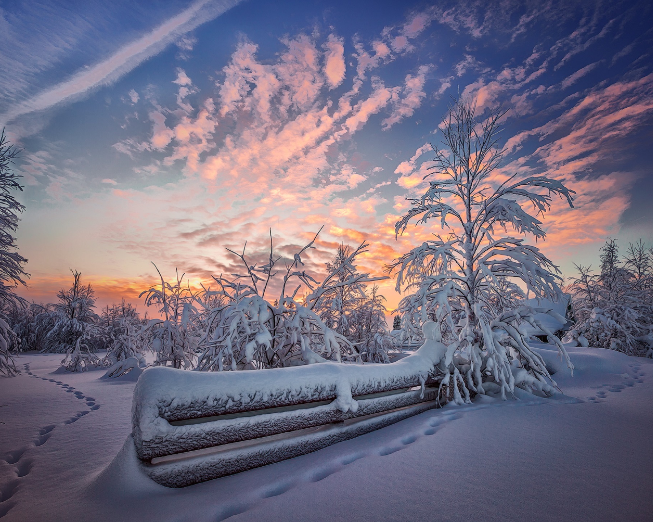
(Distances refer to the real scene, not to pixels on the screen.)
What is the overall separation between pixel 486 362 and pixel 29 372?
49.5 ft

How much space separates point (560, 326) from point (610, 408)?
11.4 m

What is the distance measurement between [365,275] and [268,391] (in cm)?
298

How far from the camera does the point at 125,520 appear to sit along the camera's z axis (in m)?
1.80

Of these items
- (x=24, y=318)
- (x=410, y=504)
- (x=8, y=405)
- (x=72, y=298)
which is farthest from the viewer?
(x=24, y=318)

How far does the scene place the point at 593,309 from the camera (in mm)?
14275

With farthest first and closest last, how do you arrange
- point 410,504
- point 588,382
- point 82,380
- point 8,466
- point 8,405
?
point 82,380 → point 588,382 → point 8,405 → point 8,466 → point 410,504

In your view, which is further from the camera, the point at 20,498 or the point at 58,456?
the point at 58,456

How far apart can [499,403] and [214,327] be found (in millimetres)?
5063

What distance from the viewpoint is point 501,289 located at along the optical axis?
17.7 feet

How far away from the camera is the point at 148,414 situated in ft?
7.06

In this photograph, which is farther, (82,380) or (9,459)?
(82,380)

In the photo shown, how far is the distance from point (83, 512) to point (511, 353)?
6.67 m

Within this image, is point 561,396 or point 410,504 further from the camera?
point 561,396

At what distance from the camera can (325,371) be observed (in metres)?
3.12

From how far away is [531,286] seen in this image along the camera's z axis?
4.69m

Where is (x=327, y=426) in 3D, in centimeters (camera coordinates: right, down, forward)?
(2, 183, 313)

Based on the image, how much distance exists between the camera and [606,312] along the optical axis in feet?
45.0

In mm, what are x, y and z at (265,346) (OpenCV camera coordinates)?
(-1005, 1415, 4671)

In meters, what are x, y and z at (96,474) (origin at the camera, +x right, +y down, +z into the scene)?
(-1.98, 1.84, 2.45)

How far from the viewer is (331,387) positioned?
3067mm

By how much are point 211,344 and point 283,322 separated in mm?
1145

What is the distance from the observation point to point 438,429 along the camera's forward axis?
3.19 meters
